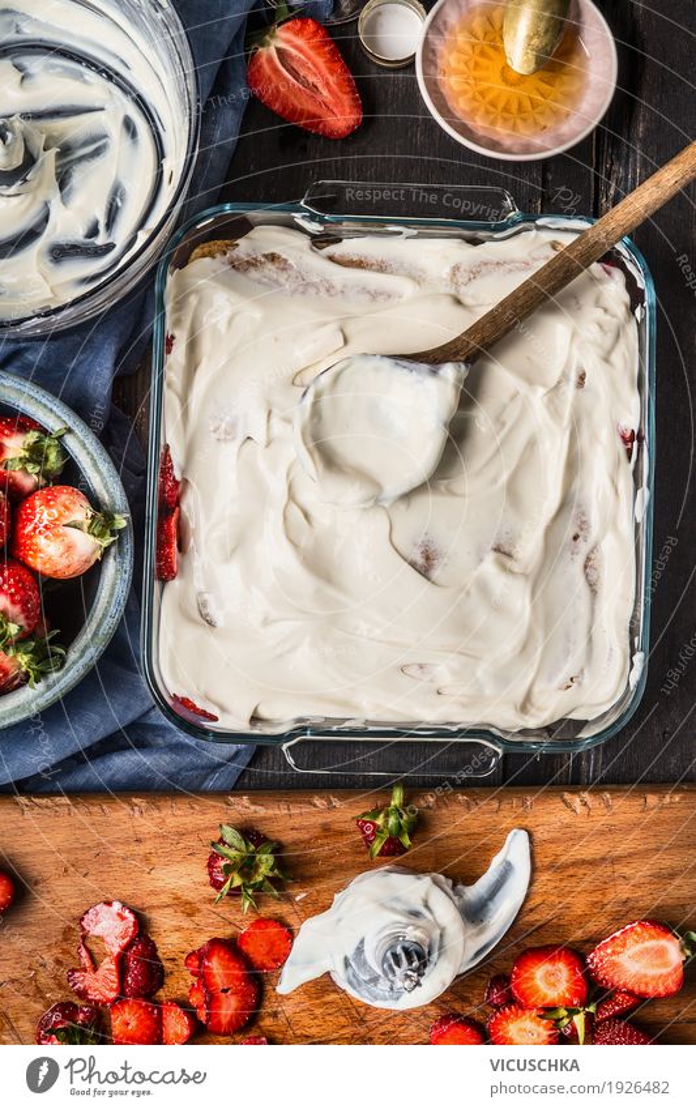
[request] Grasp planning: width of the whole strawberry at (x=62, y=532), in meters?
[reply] About 0.038 meters
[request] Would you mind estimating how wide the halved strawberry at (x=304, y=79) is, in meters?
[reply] About 0.039 meters
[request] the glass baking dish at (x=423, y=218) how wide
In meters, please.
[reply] About 0.213 meters
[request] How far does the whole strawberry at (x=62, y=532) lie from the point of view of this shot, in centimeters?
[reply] About 70.3 centimeters
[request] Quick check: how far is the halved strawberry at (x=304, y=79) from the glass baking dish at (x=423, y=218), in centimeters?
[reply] About 8.5 centimeters
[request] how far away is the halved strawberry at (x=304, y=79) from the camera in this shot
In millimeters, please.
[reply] About 747 millimeters
